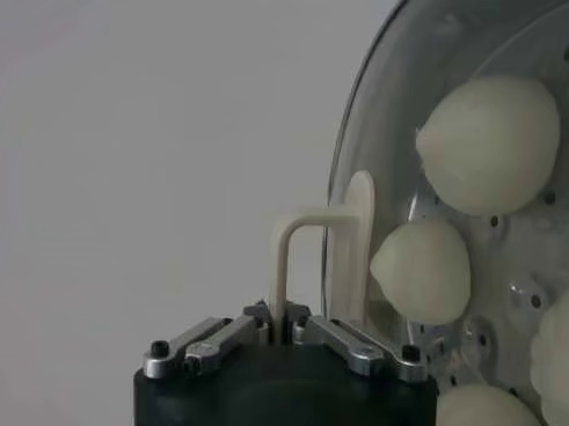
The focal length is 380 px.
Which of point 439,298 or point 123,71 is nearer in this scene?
point 439,298

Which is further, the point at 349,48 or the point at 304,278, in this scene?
the point at 304,278

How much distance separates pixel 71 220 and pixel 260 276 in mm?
252

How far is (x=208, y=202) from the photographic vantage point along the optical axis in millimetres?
483

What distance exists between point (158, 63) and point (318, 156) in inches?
8.86

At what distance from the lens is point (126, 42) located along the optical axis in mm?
428

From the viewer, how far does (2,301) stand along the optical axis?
46.4 cm

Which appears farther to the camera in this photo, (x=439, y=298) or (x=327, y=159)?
(x=327, y=159)

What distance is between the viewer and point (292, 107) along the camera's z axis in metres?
0.477

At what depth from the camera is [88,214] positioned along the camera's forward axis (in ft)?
1.510

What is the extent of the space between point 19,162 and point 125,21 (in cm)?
20.9

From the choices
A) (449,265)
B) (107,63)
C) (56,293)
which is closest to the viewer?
(449,265)

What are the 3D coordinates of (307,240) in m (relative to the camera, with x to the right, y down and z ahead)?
(0.031, 0.037, 0.523)

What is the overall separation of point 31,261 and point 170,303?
0.183 meters

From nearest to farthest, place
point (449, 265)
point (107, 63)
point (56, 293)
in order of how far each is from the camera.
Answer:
1. point (449, 265)
2. point (107, 63)
3. point (56, 293)

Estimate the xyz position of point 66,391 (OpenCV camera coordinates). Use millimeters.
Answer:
(-303, 249, 506)

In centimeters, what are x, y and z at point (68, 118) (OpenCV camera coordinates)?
(-25.5, -11.2, 43.3)

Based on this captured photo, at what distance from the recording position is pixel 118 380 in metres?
0.514

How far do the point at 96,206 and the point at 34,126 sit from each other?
0.116 metres

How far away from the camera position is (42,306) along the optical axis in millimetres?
474

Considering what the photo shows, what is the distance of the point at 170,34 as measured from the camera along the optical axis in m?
0.435

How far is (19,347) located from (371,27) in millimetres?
614

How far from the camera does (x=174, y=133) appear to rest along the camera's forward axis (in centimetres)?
45.8
